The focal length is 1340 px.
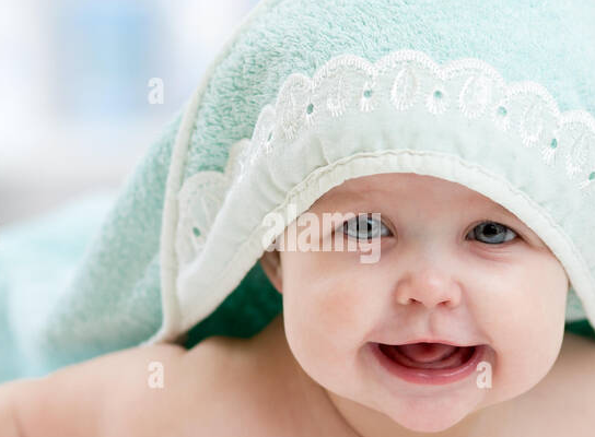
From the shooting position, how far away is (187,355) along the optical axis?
862 millimetres

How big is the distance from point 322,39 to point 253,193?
9cm

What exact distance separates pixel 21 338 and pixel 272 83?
1.22 ft

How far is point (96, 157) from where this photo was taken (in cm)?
225

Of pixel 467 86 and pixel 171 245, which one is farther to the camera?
pixel 171 245

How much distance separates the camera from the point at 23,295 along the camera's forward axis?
105 cm

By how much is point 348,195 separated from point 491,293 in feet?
0.31

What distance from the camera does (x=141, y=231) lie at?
89 centimetres

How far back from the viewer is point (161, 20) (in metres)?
2.28

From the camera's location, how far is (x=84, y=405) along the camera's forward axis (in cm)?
85

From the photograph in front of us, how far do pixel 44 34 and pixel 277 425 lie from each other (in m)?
1.60

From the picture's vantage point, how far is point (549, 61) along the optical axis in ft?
2.42

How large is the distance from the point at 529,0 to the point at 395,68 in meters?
0.10

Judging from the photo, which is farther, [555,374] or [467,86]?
[555,374]

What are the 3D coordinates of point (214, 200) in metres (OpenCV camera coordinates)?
(-0.05, -0.01, 0.80)

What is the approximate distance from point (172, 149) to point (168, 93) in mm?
1447

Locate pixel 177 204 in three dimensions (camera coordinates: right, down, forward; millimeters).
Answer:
(-73, -8, 822)

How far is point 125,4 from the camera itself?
2.28 metres

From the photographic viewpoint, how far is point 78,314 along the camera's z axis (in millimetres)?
928

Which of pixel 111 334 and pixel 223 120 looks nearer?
pixel 223 120

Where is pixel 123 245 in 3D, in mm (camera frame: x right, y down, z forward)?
(-115, 18, 890)
